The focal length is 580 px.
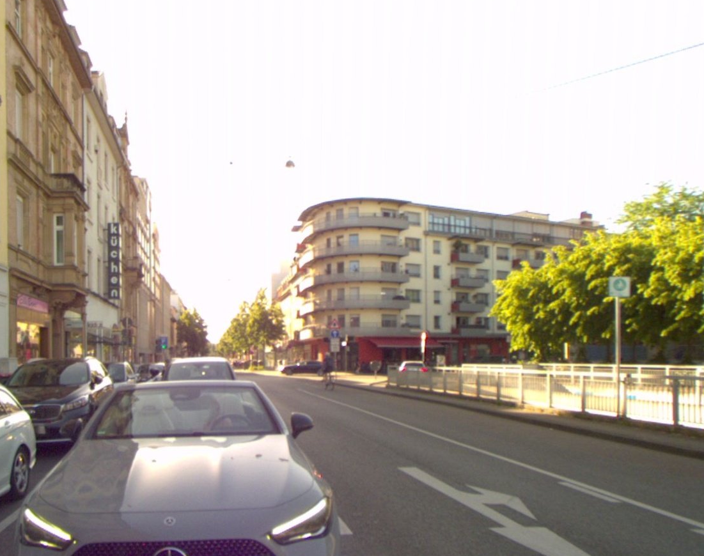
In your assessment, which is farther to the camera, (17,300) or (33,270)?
(33,270)

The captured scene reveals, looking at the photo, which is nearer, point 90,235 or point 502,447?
point 502,447

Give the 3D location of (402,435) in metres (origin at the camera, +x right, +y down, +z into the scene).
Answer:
(0.96, 3.33, 12.50)

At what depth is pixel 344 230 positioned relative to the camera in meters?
64.3

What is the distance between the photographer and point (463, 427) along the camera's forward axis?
1433 centimetres

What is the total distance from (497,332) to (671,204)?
25859 millimetres

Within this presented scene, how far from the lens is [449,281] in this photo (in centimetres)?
7054

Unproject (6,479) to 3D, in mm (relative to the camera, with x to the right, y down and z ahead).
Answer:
(-3647, 2094, 5311)

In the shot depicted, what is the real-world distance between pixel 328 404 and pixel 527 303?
19081 millimetres

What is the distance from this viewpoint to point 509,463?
9735 millimetres

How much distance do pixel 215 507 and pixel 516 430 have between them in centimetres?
1248

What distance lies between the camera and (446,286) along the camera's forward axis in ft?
231

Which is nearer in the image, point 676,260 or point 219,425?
point 219,425

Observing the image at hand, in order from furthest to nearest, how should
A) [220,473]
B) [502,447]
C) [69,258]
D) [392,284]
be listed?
[392,284] → [69,258] → [502,447] → [220,473]

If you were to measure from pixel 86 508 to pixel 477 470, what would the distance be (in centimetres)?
702

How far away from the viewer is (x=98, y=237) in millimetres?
32059

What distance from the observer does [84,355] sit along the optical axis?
88.7ft

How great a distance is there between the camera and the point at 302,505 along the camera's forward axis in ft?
10.8

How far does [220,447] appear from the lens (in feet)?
15.7

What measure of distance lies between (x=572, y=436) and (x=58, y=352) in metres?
19.8

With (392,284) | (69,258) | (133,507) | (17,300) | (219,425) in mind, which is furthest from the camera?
(392,284)

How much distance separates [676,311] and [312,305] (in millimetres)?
39641

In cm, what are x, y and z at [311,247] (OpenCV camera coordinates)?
(-570, -362, 7259)
